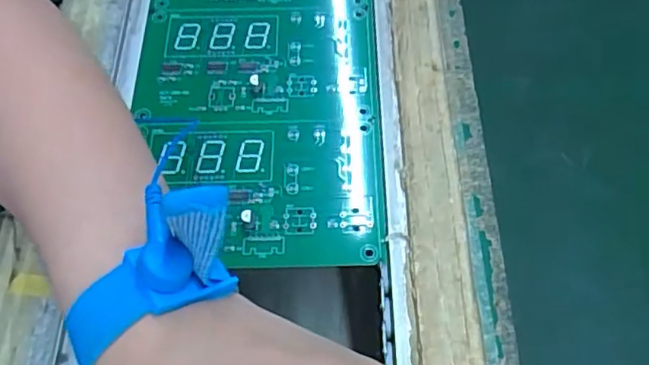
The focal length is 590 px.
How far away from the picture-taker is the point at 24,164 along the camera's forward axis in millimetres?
224

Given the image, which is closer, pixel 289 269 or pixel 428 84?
pixel 289 269

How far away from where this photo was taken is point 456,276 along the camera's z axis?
25.3 centimetres

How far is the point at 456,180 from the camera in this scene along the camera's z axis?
273 mm

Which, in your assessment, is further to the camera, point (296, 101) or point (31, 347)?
point (296, 101)

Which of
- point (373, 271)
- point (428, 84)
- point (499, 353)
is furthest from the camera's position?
point (428, 84)

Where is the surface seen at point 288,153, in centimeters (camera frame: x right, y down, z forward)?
(-1.8, -1.5, 29.6)

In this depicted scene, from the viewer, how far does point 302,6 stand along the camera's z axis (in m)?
0.346

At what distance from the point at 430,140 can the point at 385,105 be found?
0.110ft

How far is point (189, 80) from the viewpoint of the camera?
0.320 metres

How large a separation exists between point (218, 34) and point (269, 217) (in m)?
0.120

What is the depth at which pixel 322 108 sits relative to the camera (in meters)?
0.309

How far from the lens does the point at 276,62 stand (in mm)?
324

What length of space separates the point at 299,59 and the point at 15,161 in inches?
6.06

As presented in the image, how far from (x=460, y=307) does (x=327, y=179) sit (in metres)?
0.088

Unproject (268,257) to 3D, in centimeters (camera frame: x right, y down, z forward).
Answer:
(-2.5, 3.4, 27.2)

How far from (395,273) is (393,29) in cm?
13.9

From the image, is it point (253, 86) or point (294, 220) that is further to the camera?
point (253, 86)

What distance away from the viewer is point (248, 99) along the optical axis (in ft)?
1.028

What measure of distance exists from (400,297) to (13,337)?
0.525ft

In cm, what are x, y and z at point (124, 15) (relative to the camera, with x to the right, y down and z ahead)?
(-11.1, -9.4, 33.3)

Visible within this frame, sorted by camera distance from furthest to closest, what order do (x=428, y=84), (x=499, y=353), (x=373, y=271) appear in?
(x=428, y=84)
(x=373, y=271)
(x=499, y=353)

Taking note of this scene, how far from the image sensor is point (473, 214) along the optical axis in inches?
10.42
